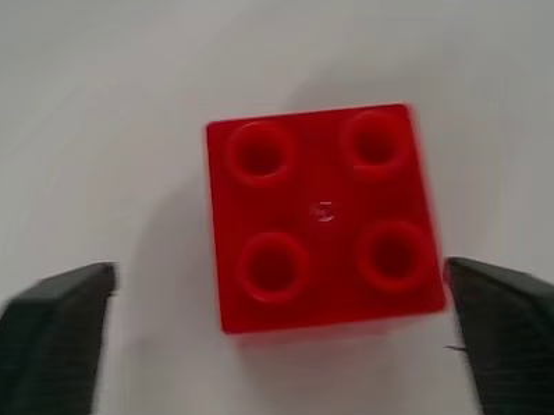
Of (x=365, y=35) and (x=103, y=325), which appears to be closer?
(x=103, y=325)

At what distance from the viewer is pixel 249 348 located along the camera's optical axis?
108mm

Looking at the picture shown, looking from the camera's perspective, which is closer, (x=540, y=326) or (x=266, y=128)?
(x=540, y=326)

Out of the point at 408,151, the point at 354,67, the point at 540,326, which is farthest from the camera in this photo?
the point at 354,67

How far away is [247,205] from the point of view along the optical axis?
0.091 metres

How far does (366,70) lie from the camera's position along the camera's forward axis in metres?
0.127

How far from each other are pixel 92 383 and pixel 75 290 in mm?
16

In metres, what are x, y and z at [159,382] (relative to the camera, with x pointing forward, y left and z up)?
(0.103, 0.022, -0.033)

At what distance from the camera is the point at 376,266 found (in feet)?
0.290

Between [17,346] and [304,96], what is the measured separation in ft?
0.270

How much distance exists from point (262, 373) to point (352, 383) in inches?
0.70

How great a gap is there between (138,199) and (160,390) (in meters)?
0.039

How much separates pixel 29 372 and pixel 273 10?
0.329 feet

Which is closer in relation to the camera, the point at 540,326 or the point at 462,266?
the point at 540,326

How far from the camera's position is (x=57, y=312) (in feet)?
0.240

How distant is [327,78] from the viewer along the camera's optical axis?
12.7 cm

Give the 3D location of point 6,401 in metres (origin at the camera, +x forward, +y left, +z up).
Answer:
(0.059, 0.030, -0.021)

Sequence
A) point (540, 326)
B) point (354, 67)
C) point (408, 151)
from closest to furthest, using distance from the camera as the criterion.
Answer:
point (540, 326) → point (408, 151) → point (354, 67)

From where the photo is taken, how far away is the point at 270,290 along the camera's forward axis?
0.288 ft

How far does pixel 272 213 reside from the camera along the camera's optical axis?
0.090 m

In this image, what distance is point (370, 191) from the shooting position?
0.091 meters

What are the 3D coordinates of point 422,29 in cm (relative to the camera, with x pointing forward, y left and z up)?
(13.1, -3.4, 4.1)
